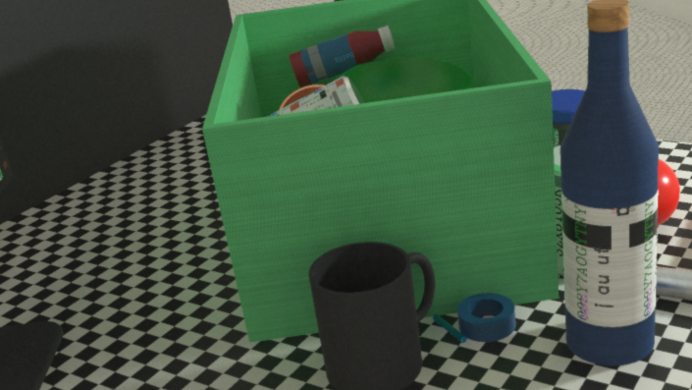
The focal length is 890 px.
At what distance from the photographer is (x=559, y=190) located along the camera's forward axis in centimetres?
83.4

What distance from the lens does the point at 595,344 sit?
0.741 meters

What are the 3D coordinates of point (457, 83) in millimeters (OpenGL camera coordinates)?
(133, 133, -1050)

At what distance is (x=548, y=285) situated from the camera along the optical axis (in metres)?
0.840

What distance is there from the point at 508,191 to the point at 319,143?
0.177 metres

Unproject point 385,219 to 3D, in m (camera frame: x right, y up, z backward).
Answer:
(0.036, -0.022, -0.802)

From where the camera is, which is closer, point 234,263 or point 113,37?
point 234,263

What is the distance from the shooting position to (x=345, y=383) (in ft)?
2.474

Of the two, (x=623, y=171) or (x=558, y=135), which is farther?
(x=558, y=135)

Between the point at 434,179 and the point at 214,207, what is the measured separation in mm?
430

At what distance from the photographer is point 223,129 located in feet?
2.492

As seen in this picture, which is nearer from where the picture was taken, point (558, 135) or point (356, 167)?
point (356, 167)

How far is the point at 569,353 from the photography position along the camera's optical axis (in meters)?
0.768

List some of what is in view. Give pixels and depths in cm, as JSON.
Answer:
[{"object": "bottle", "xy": [340, 55], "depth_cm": 107.3}]

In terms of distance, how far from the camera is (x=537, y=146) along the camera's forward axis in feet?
2.553

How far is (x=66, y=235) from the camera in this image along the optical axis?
44.26 inches

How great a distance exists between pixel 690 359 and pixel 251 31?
2.158ft

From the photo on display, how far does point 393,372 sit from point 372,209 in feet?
0.483
